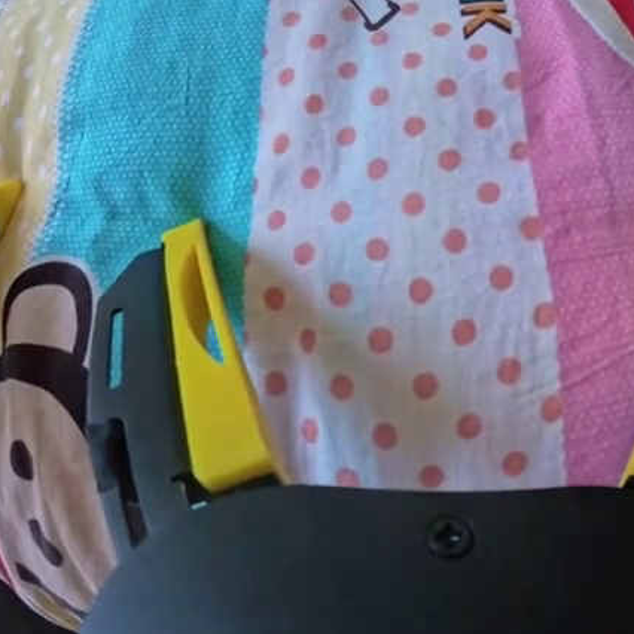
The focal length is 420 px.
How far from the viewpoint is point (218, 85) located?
219 millimetres

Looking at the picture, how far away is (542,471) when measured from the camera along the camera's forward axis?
150 millimetres

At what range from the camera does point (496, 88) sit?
16.7 cm

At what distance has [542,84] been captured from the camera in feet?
0.524

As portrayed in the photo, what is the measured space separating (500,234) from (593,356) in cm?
6.6

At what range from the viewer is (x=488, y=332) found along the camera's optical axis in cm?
16.3

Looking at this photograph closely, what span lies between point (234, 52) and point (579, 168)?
0.673 feet

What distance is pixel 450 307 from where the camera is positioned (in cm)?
17.0

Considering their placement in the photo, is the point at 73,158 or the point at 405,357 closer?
the point at 405,357

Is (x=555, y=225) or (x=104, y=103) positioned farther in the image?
(x=104, y=103)

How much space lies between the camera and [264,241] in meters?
0.205

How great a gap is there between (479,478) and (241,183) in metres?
0.177

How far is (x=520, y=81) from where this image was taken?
0.164 m

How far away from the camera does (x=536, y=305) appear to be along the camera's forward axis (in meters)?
0.156

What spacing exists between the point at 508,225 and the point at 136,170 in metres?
0.205

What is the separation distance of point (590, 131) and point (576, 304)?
0.085 m

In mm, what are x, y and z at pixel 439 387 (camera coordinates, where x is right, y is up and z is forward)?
(49, -30, 168)

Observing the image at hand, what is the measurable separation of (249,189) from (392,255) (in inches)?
3.26

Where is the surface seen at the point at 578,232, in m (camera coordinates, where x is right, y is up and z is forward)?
(0.110, 0.033, 0.152)

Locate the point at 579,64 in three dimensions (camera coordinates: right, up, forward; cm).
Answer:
(12.8, 12.5, 15.4)
